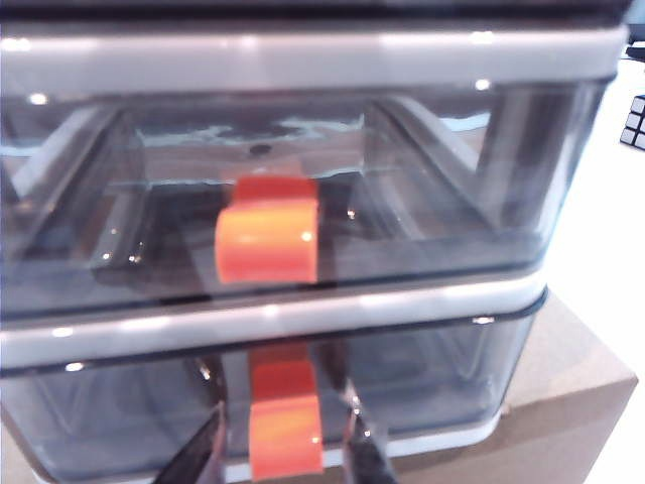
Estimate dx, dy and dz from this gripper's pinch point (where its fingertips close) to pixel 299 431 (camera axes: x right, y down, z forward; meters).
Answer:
(0.003, 0.002, 0.003)

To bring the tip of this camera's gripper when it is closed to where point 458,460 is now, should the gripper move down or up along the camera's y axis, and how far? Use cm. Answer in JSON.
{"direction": "down", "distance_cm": 3.3}

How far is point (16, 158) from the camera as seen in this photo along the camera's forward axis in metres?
0.076

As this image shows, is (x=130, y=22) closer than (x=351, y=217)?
Yes

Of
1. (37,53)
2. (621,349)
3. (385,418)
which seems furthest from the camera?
(621,349)

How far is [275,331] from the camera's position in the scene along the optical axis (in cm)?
10.0

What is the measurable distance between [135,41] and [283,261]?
40 mm

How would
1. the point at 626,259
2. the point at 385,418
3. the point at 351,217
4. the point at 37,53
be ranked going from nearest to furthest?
the point at 37,53 → the point at 351,217 → the point at 385,418 → the point at 626,259

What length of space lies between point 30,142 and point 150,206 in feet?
0.069

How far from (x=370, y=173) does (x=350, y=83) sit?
0.020m

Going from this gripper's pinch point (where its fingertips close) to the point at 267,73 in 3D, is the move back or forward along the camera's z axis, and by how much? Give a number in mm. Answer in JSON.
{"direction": "back", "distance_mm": 22}

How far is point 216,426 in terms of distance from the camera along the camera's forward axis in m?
0.088

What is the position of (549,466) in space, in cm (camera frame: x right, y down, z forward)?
(7.9, 8.0, 16.6)

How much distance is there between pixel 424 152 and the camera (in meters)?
0.090

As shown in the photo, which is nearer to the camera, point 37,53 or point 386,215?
point 37,53

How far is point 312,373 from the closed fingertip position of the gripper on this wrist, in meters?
0.015

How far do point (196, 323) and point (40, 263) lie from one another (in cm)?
3.1

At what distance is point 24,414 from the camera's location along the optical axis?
0.333 ft

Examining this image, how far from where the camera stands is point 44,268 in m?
0.087

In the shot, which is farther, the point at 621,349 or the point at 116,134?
the point at 621,349

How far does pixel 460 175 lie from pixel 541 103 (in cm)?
2.0

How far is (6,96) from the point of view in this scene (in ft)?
0.231

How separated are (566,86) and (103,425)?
122mm

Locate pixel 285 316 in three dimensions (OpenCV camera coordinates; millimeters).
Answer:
(-10, 16, 99)

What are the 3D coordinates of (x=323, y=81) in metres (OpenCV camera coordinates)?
(-0.001, -0.027, 0.075)

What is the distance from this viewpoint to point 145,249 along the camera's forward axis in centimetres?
8.9

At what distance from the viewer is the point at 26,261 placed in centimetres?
8.6
